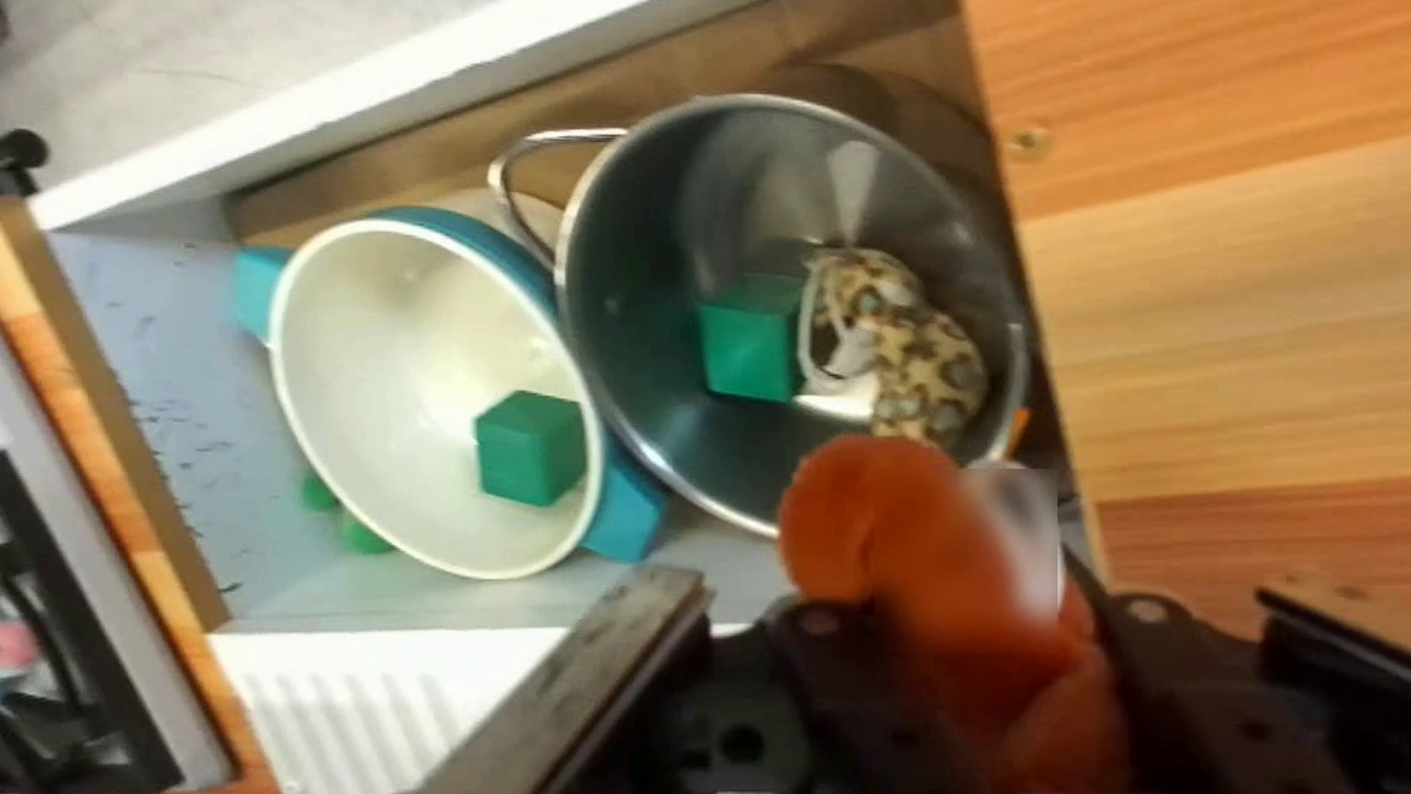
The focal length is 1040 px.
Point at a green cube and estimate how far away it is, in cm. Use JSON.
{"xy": [528, 429], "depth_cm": 35.9}
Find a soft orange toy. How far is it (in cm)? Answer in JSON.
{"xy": [887, 540], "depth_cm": 13.6}
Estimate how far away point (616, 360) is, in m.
0.304
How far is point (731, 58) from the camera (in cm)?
30.4
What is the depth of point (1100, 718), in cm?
12.2
